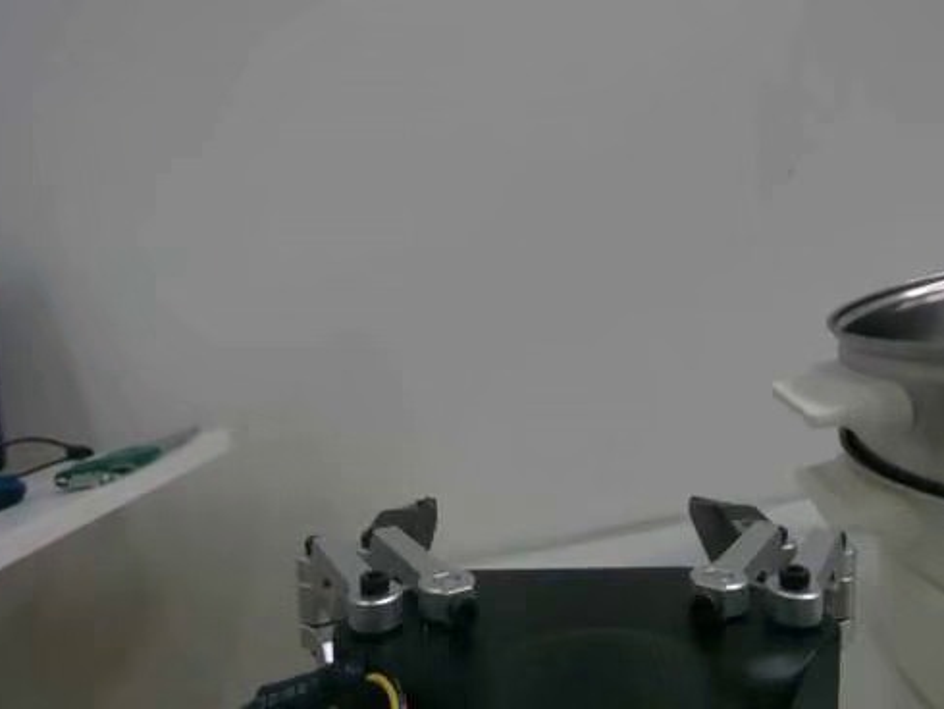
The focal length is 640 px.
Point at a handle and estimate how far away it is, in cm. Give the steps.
Location: (837, 397)
Edges: (773, 389), (911, 402)
Apparent size = sqrt((911 - 773)^2 + (402 - 389)^2) = 139 px
True size ≈ 7.5 cm
Distance = focal length * true size / apparent size = 640 * 7.5 / 139 = 34.5 cm
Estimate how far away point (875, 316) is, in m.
0.42
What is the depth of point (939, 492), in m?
0.29
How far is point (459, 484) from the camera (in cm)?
68.4
